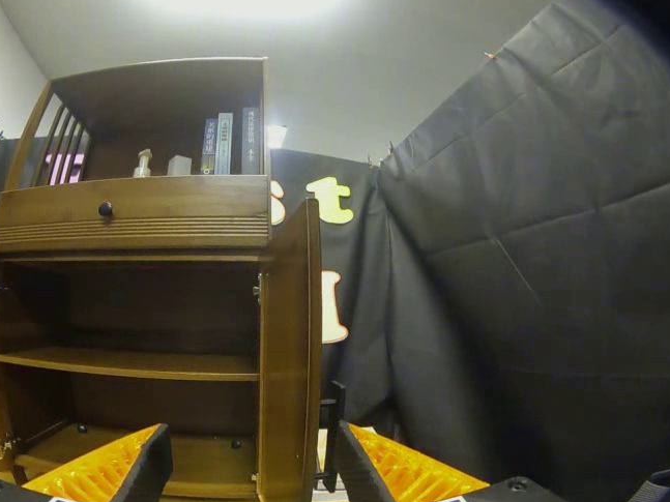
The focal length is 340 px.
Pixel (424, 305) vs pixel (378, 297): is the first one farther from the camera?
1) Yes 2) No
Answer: 2) No
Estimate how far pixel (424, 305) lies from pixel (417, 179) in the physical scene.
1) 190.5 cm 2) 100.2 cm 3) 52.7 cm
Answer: 3) 52.7 cm
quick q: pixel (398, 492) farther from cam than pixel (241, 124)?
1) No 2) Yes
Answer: 1) No
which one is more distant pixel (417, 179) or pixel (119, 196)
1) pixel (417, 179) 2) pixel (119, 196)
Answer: 1) pixel (417, 179)
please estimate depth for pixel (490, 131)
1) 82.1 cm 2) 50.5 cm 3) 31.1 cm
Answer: 1) 82.1 cm
